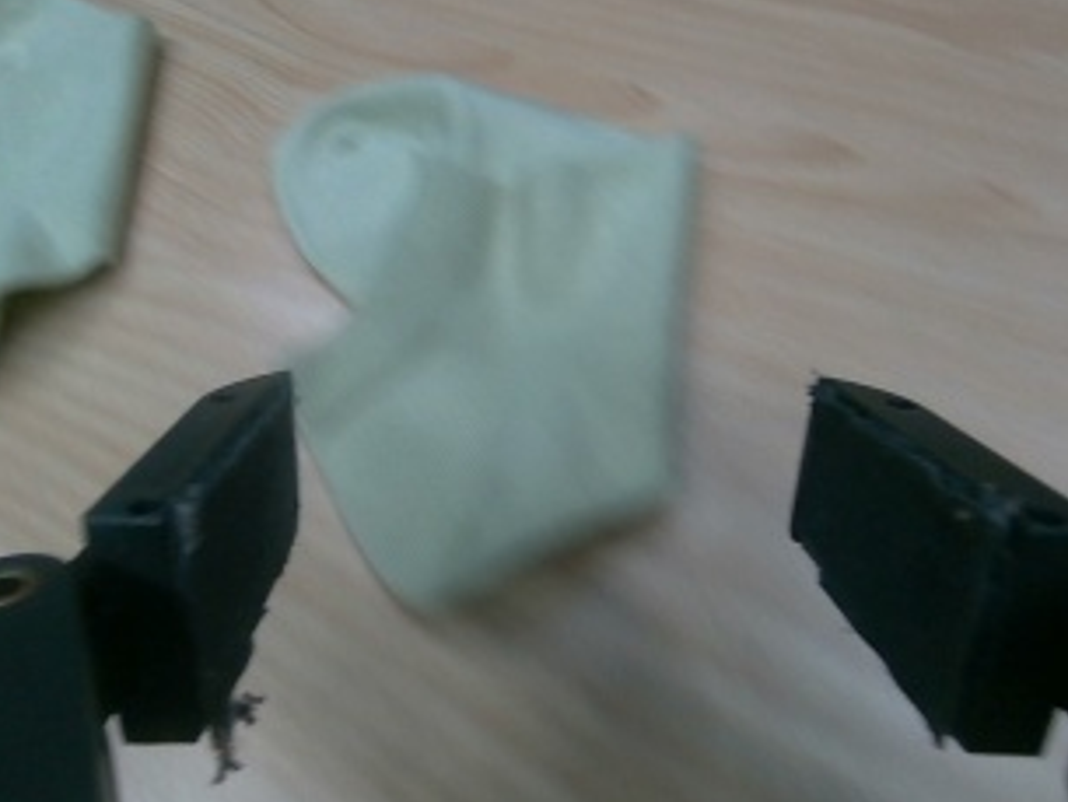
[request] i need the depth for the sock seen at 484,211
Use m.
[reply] Maybe 0.185 m.
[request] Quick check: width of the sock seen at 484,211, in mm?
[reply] Maybe 76 mm.
